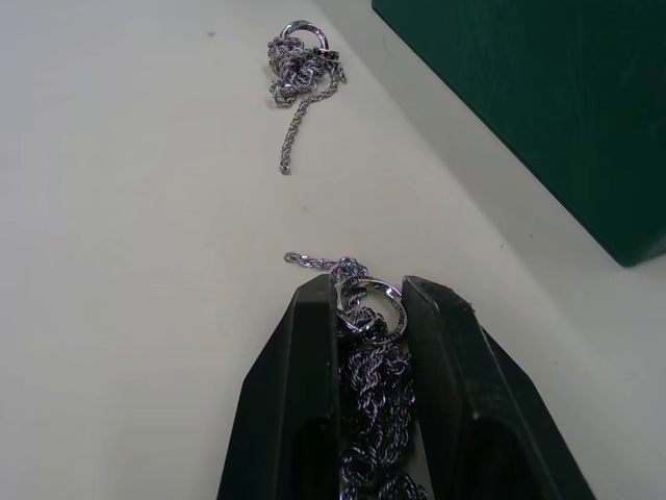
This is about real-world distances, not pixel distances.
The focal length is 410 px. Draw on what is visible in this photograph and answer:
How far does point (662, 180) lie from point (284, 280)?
0.09 m

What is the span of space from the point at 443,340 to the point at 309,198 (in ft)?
0.23

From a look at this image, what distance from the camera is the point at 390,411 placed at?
82 mm

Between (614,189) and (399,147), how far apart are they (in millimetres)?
65

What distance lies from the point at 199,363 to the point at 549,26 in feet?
0.41

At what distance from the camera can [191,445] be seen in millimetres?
88

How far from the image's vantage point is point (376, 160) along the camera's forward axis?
0.14 metres

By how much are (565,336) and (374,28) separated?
0.16 m

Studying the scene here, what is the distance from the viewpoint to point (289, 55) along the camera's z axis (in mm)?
155

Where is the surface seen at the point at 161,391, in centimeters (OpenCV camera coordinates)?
(-4.0, 3.3, 9.5)

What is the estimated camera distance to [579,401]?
9.2 centimetres

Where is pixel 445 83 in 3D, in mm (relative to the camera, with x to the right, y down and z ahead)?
(46, -67, 164)

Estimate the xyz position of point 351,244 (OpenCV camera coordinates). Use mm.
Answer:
(5, -2, 118)

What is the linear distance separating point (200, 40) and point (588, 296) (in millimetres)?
183

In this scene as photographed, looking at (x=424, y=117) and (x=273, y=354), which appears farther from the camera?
(x=424, y=117)

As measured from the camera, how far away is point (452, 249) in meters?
0.12

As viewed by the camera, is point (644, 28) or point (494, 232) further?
point (494, 232)

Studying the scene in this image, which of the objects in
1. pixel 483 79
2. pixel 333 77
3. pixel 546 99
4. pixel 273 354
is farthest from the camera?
pixel 333 77

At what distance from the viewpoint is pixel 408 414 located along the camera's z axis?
0.270 ft

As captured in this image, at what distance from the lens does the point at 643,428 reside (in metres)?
0.09

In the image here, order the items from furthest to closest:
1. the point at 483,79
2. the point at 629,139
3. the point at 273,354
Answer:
1. the point at 483,79
2. the point at 629,139
3. the point at 273,354

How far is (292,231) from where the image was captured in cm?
12.1

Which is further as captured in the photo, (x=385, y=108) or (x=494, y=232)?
(x=385, y=108)
